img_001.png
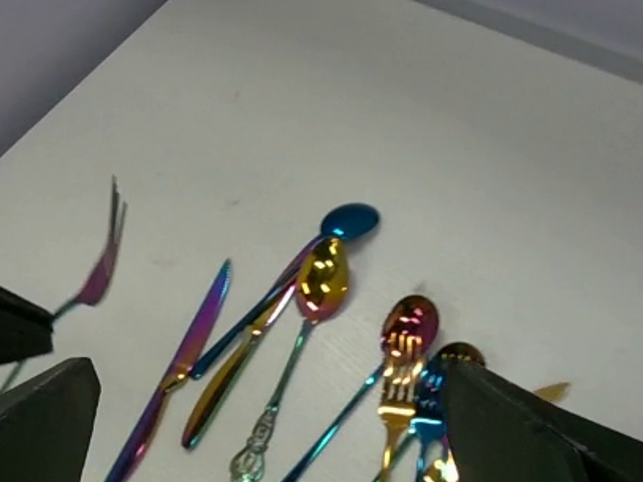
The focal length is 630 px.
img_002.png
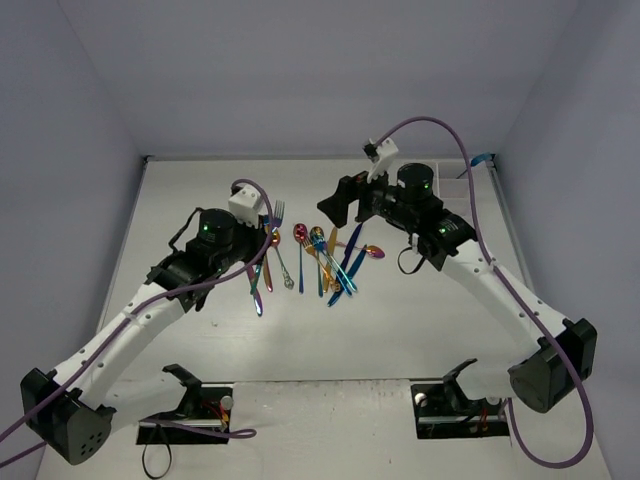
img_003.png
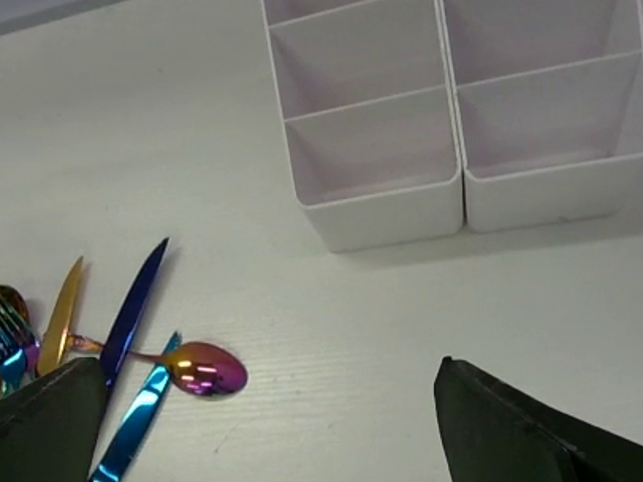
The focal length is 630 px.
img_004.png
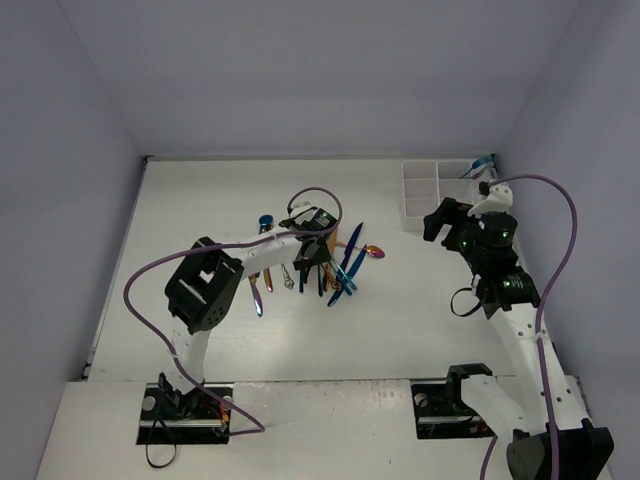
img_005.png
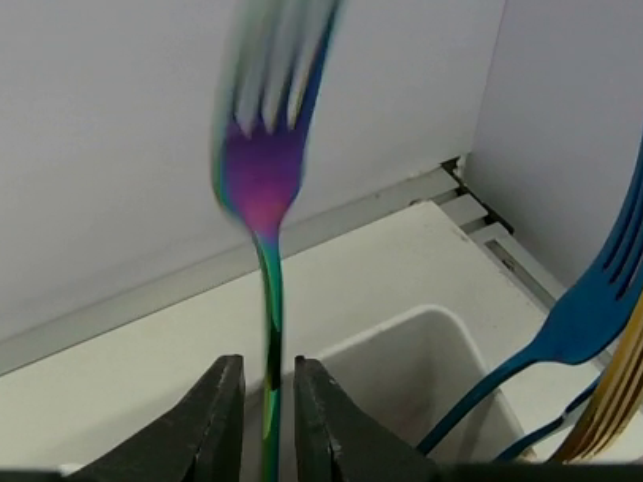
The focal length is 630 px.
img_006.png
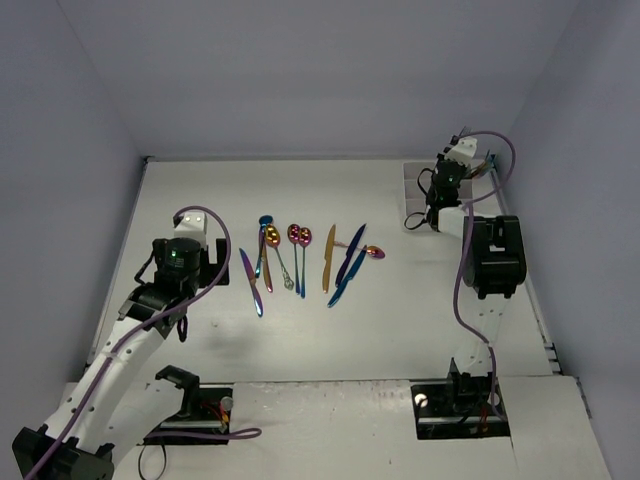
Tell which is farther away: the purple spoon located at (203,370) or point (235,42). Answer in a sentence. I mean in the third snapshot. The farther one is point (235,42).
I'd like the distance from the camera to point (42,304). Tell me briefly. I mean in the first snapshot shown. About 22.0 inches.
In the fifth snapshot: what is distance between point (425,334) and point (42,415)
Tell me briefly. About 8.2 inches.
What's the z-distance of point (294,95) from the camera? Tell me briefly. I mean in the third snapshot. 15.2 inches from the camera.
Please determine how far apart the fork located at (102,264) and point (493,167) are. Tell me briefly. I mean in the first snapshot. About 14.0 inches apart.
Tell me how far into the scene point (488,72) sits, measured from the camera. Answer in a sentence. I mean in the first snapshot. The depth is 23.2 inches.
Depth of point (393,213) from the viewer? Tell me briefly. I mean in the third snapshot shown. About 14.8 inches from the camera.
